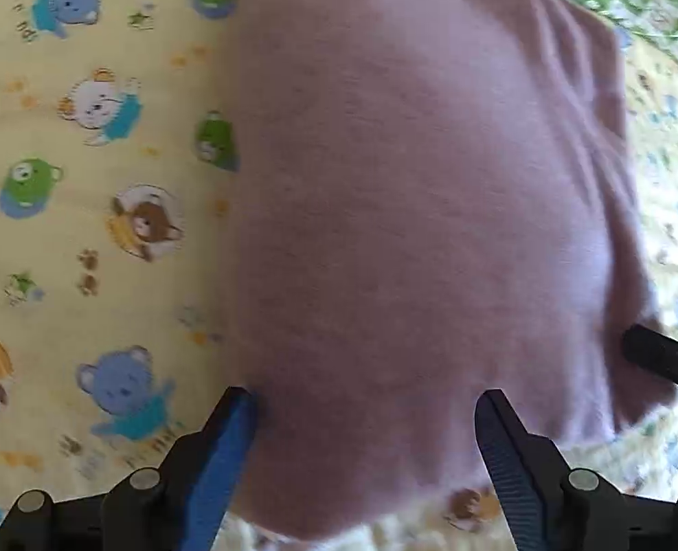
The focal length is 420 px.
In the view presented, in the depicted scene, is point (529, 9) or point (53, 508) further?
point (529, 9)

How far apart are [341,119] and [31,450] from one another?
15.0cm

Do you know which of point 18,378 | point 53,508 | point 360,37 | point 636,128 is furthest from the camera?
point 636,128

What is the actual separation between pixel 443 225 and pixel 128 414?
121mm

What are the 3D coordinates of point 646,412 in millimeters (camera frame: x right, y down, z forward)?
(158, 71, 169)

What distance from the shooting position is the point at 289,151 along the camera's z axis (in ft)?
0.423

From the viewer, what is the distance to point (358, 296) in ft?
0.413

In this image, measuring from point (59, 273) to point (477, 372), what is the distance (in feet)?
0.484

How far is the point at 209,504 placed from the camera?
0.253 ft

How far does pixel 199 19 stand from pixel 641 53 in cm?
44.8

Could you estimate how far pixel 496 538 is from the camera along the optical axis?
0.157m

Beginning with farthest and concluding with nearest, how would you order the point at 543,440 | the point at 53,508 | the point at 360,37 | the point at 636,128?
1. the point at 636,128
2. the point at 360,37
3. the point at 543,440
4. the point at 53,508

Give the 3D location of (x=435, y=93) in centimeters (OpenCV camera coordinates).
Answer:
(3.4, -6.5, 14.0)

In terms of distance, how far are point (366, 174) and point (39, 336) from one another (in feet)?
0.398

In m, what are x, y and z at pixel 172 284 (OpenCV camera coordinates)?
(-0.059, 0.003, 0.141)

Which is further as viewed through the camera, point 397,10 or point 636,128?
point 636,128

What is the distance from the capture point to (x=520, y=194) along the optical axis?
0.148 metres

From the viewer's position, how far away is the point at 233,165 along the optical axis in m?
0.160

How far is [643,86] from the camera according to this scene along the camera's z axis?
13.31 inches

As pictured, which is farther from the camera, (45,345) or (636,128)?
(636,128)

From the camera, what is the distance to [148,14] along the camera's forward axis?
0.464 feet

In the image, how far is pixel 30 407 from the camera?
10.8cm

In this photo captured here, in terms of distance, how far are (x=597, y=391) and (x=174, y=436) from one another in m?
0.176
